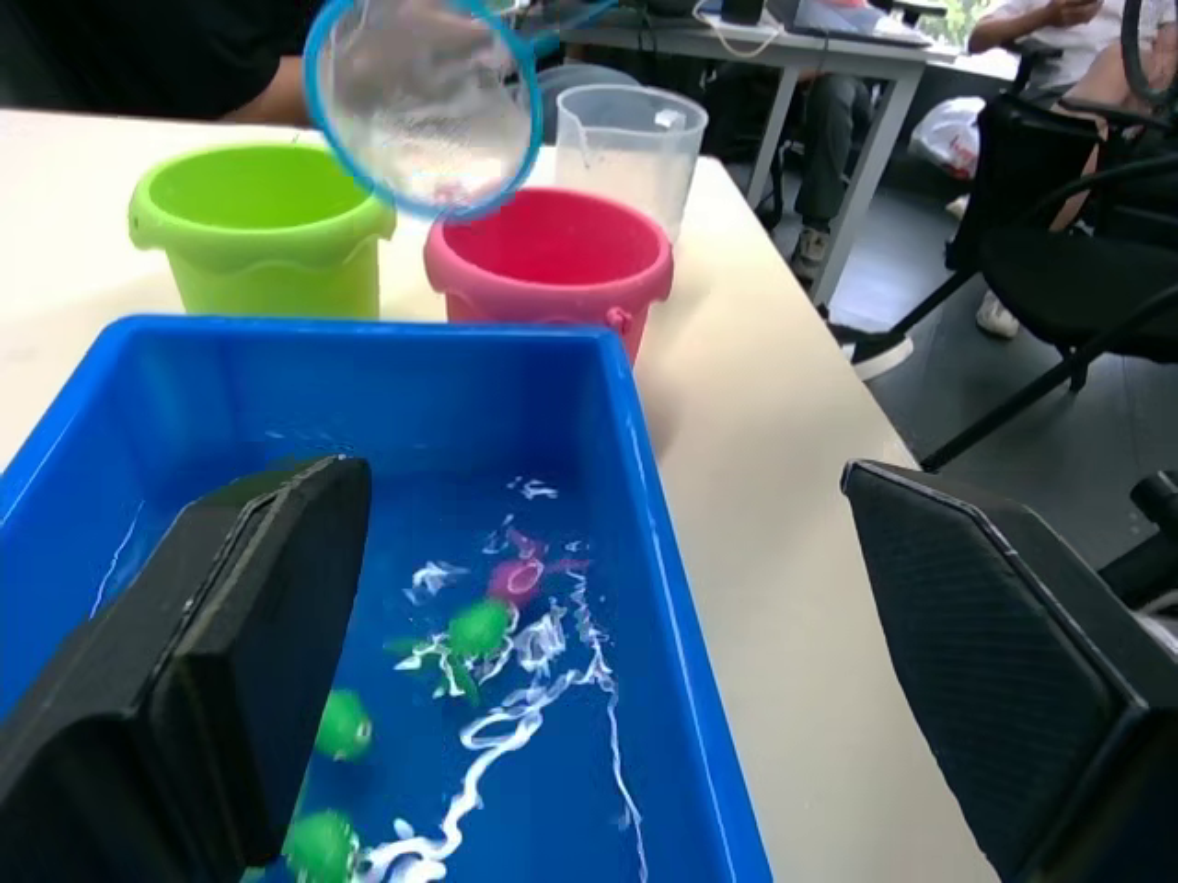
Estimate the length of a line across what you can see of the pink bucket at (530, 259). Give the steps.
Actual span ≈ 10.1 cm
Opposite edges: (429, 237), (668, 291)
Span in pixels = √((668 - 429)² + (291 - 237)²) = 245 px
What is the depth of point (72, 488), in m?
0.210
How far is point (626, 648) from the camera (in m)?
0.209
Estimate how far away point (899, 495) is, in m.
0.085
